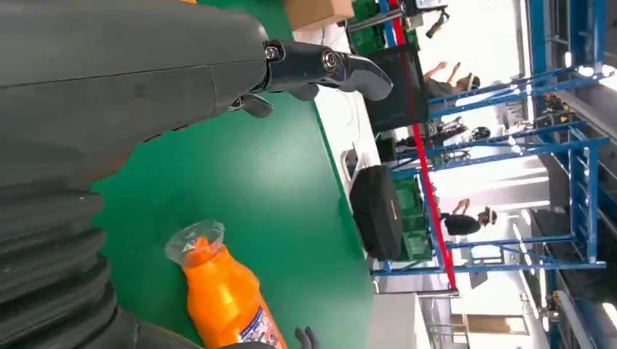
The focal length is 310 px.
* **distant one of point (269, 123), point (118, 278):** Point (269, 123).
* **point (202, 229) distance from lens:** 35.0 cm.
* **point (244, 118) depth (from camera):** 50.6 cm.
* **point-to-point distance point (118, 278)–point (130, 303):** 2.7 cm.
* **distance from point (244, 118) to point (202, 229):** 22.0 cm.
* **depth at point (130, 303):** 28.6 cm.
